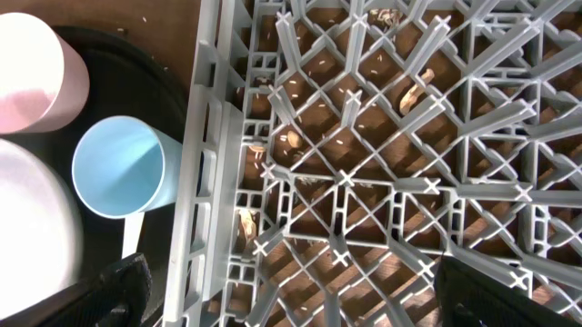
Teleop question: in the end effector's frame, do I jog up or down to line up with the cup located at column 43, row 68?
Up.

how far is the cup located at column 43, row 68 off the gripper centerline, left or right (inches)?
Left by 10.7in.

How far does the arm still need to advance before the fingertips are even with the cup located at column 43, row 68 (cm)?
26.1cm.

